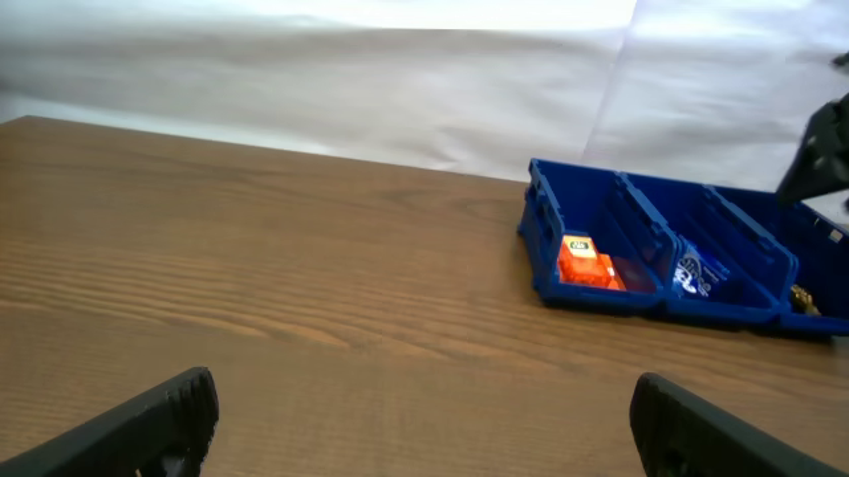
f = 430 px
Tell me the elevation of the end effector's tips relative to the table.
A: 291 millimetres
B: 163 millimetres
B
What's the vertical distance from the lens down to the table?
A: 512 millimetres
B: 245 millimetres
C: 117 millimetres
B
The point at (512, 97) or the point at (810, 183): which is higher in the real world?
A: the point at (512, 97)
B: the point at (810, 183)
B
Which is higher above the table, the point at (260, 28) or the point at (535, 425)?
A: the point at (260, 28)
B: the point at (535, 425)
A
